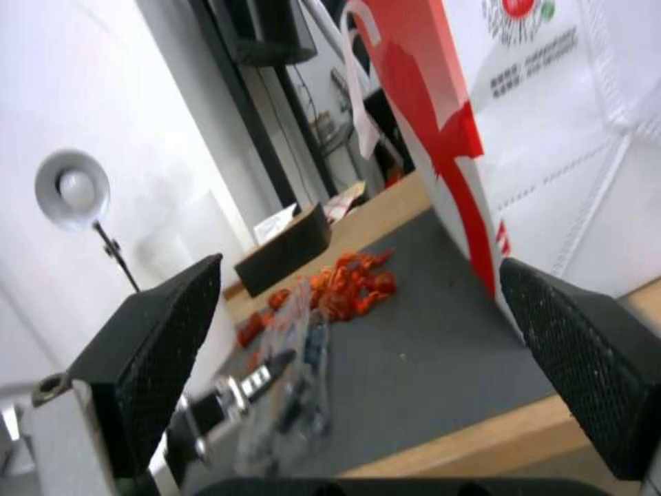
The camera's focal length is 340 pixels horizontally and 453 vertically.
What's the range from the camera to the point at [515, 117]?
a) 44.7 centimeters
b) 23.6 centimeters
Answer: b
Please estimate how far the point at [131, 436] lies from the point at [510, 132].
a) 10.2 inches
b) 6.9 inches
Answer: a
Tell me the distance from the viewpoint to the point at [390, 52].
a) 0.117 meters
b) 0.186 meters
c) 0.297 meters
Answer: c
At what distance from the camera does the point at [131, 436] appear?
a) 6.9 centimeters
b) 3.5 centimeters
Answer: a
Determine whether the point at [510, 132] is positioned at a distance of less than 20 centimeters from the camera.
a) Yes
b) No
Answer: b
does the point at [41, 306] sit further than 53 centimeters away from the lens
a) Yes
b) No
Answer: a
